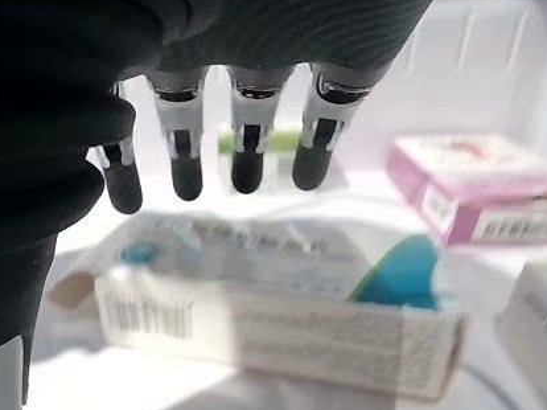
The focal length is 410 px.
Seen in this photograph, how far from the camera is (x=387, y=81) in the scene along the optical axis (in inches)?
11.62

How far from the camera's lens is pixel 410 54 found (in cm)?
28.9

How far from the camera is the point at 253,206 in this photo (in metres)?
0.281

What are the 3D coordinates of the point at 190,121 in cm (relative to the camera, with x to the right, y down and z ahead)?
(-2.1, -2.1, 10.5)

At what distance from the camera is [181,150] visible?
0.110 m

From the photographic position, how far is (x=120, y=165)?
0.107m

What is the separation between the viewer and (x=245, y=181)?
0.381ft

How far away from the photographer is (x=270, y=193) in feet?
0.954

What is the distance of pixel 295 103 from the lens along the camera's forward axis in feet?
0.987

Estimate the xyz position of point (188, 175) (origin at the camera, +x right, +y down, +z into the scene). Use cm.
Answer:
(-2.4, -0.8, 11.4)
